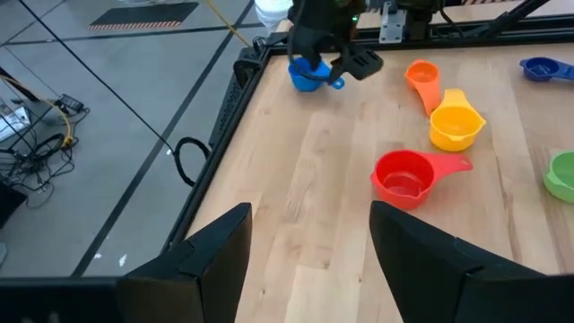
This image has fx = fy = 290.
If I add a logo on one half, which half makes it overlap the green cup seen at x=559, y=178, left or right? Answer: Right
With the camera looking straight north, which compass direction, west or east, leads from the red cup seen at x=409, y=170 toward the green cup seen at x=559, y=178? Answer: East
